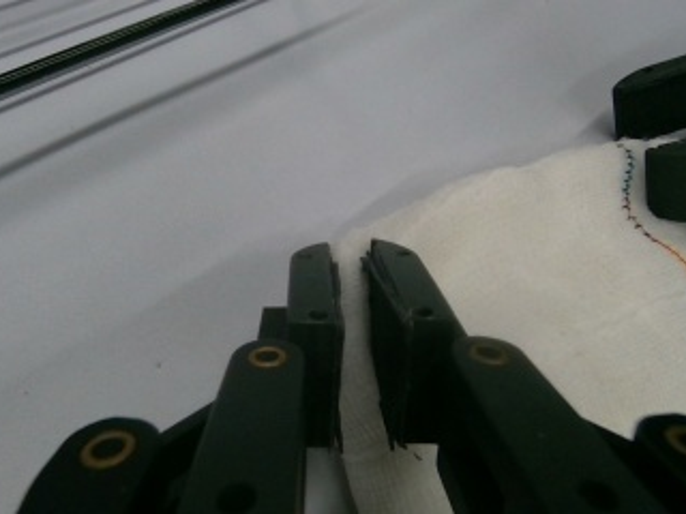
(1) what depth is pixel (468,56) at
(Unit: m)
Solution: approx. 0.177 m
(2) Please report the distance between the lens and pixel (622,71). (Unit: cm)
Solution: approx. 19.5 cm
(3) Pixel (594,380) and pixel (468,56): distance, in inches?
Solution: approx. 5.0 in
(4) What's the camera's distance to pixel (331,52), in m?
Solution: approx. 0.161 m
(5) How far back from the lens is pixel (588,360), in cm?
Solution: approx. 10.2 cm
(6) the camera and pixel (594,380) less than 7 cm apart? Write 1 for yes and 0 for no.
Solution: 0
